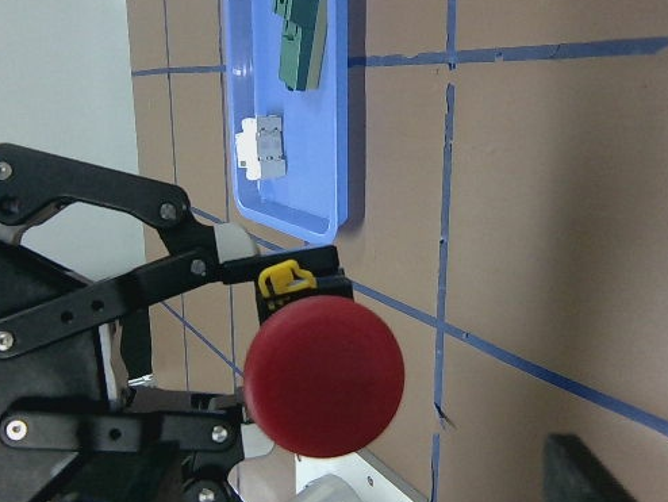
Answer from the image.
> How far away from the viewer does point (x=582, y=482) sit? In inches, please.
Approximately 5.1 inches
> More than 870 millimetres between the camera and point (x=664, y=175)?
Nope
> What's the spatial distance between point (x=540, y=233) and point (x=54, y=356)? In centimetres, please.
Approximately 37.9 centimetres
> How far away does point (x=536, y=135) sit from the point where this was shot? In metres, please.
Approximately 0.460 metres
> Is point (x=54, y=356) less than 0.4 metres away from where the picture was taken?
Yep
